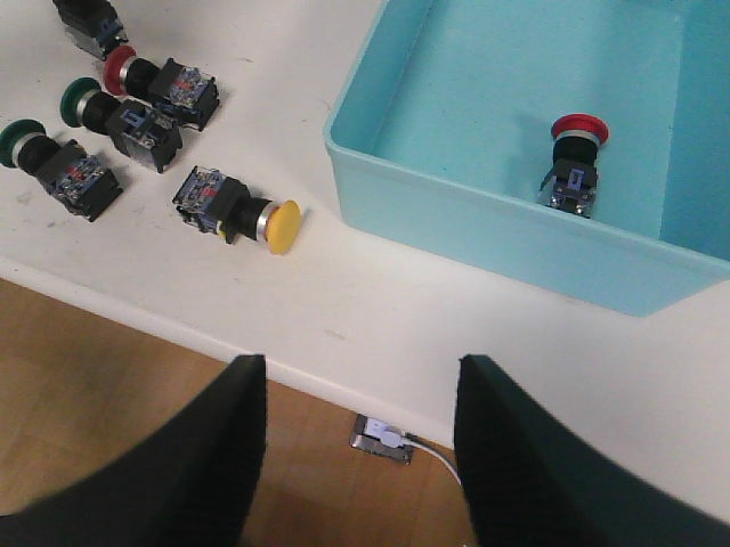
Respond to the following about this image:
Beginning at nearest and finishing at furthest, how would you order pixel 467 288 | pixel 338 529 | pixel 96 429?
pixel 467 288 → pixel 338 529 → pixel 96 429

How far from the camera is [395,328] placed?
0.37 metres

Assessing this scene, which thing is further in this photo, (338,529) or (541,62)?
(338,529)

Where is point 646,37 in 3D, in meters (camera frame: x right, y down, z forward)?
(0.241, -0.189, 0.480)

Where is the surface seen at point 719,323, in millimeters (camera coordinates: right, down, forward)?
(241, 42, 382)

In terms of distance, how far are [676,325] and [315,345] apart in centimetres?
24.2

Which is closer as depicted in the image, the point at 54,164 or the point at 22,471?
the point at 54,164

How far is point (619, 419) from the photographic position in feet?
1.16

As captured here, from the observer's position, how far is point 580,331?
1.234ft

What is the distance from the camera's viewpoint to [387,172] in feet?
1.02

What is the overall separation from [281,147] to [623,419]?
0.30 m

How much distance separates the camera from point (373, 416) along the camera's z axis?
1.176 feet

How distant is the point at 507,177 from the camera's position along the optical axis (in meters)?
0.42

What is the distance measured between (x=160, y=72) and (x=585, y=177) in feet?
1.02

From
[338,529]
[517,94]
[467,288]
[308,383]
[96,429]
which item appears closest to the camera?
[308,383]

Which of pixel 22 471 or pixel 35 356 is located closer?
pixel 22 471

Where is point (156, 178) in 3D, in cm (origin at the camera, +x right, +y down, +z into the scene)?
(-14.9, -6.0, 41.2)

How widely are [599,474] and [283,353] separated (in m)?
0.30

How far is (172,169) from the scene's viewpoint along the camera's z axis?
41.6 centimetres

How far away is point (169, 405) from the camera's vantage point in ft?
3.60

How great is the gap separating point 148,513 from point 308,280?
1.061ft

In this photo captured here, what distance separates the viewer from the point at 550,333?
1.231 ft

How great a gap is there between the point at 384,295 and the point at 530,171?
0.15 m
